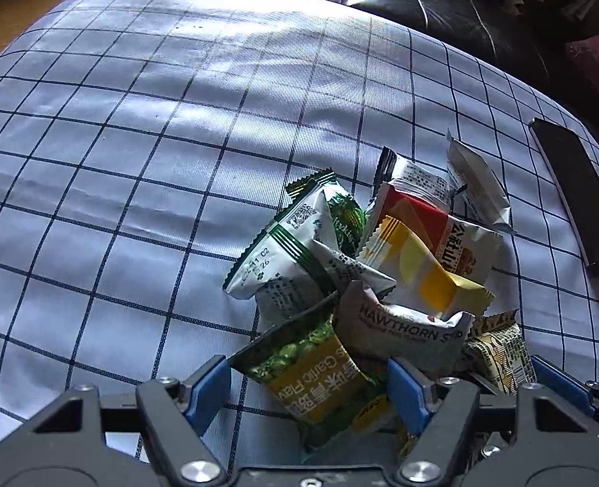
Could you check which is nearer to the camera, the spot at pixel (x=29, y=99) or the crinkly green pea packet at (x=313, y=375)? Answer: crinkly green pea packet at (x=313, y=375)
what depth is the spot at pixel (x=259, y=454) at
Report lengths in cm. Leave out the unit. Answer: 14.6
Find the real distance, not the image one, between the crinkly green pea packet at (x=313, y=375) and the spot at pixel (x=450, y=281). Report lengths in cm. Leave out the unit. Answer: 8.5
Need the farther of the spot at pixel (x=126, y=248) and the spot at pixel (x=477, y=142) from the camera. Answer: spot at pixel (x=477, y=142)
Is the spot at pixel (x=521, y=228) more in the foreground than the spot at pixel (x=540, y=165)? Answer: yes
